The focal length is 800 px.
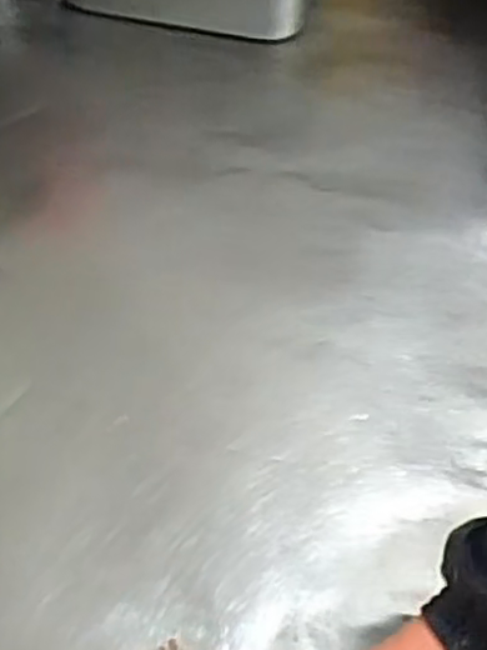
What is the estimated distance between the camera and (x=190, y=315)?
0.655 metres

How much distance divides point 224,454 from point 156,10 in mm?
480

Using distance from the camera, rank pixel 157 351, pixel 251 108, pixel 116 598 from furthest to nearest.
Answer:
pixel 251 108 → pixel 157 351 → pixel 116 598

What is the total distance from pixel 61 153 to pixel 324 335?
0.308 meters

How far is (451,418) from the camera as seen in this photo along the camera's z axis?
23.53 inches

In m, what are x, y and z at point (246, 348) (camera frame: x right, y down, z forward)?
(0.003, 0.019, 0.636)

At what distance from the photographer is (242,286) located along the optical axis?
0.671 metres

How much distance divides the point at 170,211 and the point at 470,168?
11.15 inches

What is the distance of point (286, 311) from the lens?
65.3 centimetres

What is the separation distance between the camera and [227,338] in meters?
0.644

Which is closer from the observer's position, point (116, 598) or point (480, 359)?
point (116, 598)

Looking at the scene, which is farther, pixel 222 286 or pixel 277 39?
pixel 277 39

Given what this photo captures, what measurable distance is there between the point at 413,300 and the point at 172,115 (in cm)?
28.6

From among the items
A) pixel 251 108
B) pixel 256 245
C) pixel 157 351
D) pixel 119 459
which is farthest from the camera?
pixel 251 108

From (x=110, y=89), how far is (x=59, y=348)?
29.3 cm

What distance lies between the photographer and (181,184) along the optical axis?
729mm

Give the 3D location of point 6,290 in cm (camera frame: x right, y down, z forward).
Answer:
(-18.9, -2.7, 65.4)

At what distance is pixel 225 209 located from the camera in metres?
0.719

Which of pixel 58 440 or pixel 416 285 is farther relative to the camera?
pixel 416 285

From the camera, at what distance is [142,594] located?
0.516 meters

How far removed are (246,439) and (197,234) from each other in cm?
20.8

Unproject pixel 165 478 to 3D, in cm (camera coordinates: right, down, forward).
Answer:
(-5.5, 11.0, 56.8)

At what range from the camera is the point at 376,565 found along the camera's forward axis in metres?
0.522
